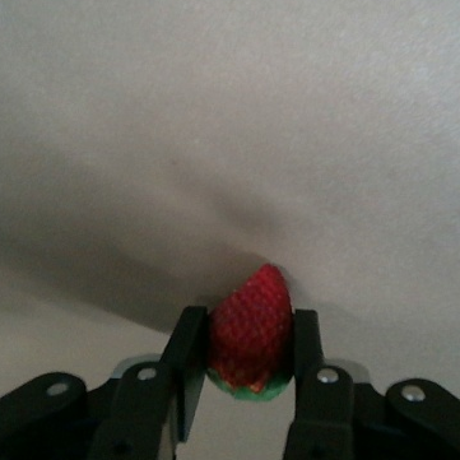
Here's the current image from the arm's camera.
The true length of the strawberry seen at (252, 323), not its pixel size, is 3.6 cm.
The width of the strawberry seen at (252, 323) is 2.5 cm.
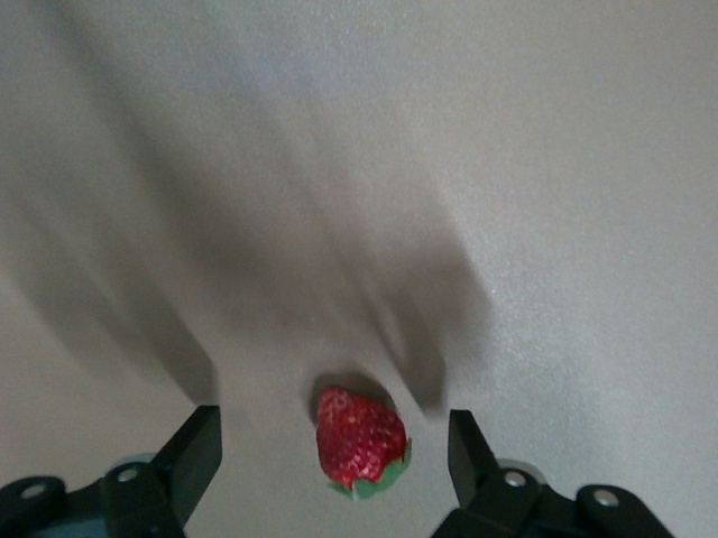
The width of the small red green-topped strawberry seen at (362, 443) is 3.2 cm.
